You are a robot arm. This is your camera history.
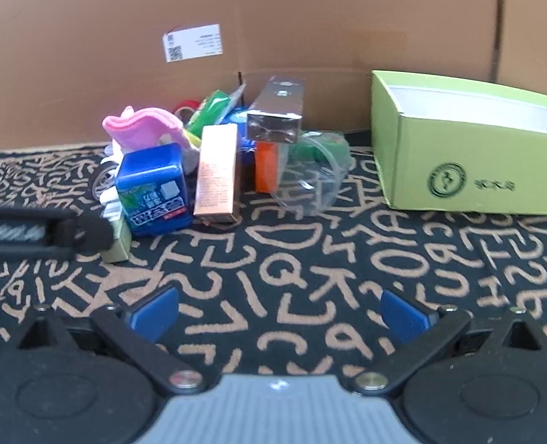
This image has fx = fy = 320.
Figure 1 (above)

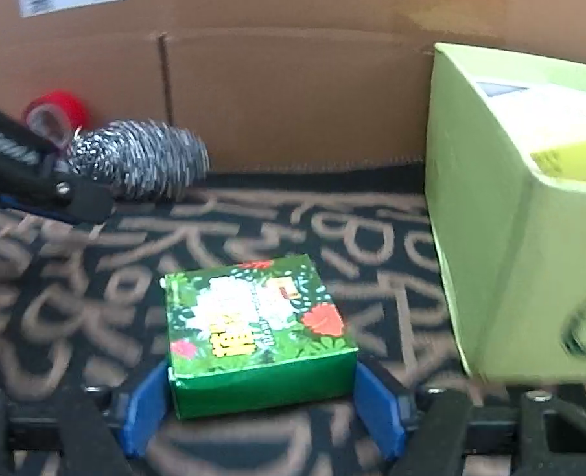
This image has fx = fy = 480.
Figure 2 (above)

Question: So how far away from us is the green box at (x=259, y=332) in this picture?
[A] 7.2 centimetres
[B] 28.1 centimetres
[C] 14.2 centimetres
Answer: C

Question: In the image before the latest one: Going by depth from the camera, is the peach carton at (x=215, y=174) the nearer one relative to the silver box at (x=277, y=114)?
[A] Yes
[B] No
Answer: B

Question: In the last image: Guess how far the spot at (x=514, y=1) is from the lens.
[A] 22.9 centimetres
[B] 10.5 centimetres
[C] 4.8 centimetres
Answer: A

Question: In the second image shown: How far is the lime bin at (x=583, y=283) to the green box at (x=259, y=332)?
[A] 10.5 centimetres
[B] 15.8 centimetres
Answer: A

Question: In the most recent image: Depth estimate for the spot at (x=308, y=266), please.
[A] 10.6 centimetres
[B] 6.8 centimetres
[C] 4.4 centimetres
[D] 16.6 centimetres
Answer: D

